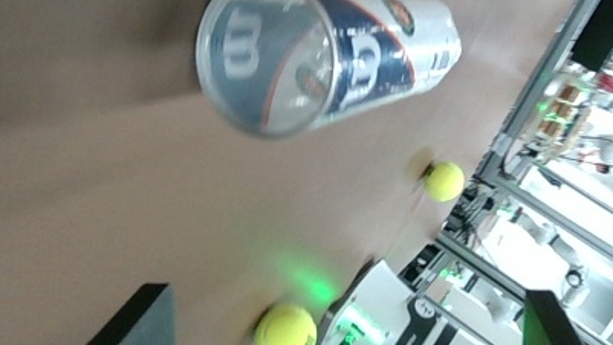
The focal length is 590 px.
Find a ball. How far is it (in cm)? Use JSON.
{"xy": [285, 336], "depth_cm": 62.4}
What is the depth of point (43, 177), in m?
0.24
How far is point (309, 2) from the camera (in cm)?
27.2
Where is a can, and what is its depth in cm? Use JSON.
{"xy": [309, 80], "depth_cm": 27.3}
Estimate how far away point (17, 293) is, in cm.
26.8
